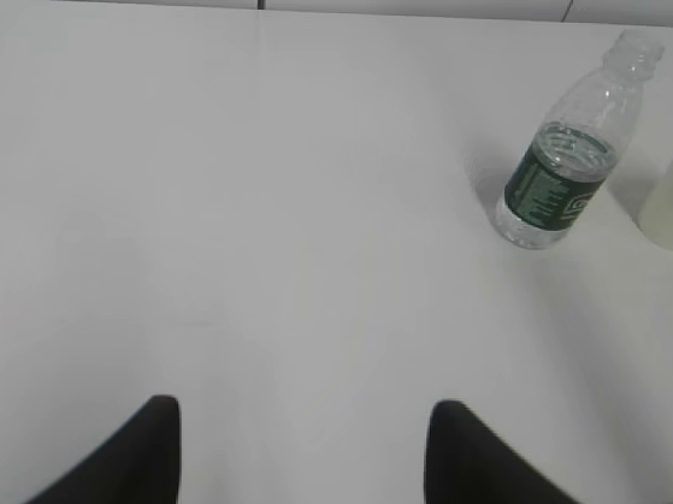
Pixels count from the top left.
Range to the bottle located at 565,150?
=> 41.8 cm
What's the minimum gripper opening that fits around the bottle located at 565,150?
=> 6.0 cm
